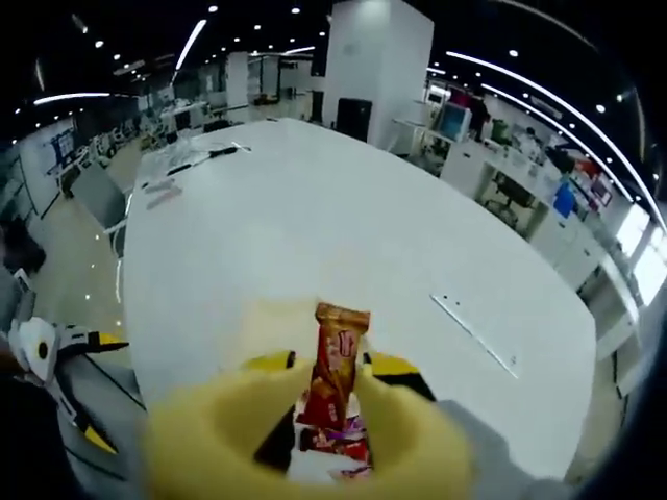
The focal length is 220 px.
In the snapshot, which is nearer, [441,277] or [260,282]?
[260,282]

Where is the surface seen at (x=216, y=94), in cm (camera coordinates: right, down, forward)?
(-305.3, -435.0, 411.1)

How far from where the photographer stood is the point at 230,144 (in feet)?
3.236

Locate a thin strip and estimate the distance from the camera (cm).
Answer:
(477, 339), 34.4 cm

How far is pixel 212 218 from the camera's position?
0.528 m

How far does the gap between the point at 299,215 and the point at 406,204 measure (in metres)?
0.345

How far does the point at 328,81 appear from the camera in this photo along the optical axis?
8.005ft

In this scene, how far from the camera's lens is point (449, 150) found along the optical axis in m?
1.769

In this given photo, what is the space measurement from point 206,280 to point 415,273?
0.439 metres

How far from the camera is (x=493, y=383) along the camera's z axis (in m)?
0.273

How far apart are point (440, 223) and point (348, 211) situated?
289 millimetres

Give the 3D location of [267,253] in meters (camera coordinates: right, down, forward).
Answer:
(-0.134, -0.004, 0.458)

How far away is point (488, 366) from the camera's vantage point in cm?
30.0

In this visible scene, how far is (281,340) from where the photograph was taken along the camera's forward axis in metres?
0.322

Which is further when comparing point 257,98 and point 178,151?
point 257,98

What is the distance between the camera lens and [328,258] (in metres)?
0.463

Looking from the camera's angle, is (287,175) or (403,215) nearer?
(403,215)

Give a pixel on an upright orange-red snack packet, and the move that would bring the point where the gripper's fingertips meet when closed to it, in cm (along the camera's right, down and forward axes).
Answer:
(340, 339), offset (-0.5, -0.5, -0.2)

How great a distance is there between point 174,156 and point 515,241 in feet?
4.977

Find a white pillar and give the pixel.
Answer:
[375, 63]
